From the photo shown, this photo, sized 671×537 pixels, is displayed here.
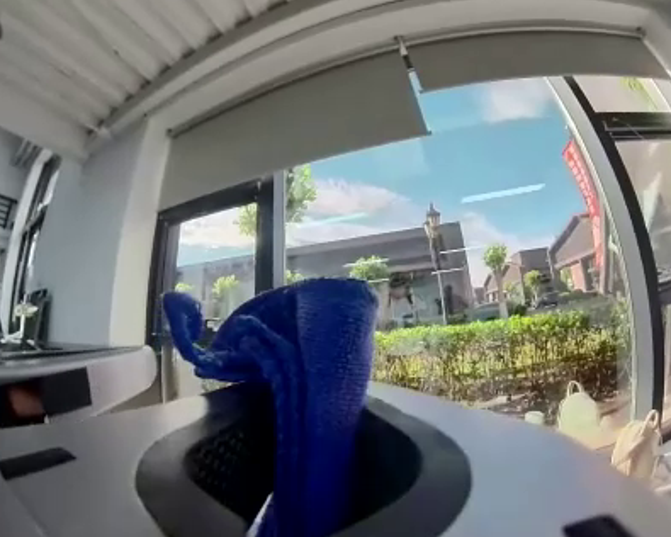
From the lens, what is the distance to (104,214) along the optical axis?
1.37 m

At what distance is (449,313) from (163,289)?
1652mm

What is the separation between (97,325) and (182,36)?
6.521 feet

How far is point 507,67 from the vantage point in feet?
3.19

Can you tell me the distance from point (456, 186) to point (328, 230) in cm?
65.6

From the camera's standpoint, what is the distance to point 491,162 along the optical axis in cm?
110.4

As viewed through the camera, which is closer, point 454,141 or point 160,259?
point 454,141

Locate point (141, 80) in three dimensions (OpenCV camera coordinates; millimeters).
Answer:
(-1477, -1455, 1354)

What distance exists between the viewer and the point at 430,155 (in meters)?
1.20

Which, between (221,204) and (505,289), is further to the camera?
(221,204)

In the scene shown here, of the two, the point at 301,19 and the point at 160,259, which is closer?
the point at 301,19

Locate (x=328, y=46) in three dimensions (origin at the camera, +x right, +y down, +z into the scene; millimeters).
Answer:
(-8, -1266, 1172)

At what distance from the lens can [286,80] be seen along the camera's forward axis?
1.32 m

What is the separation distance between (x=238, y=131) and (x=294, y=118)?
1.296ft

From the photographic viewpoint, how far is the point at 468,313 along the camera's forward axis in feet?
3.42

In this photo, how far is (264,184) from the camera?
1302 millimetres

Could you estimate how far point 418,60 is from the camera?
1.12 meters

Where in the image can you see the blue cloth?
(298, 359)
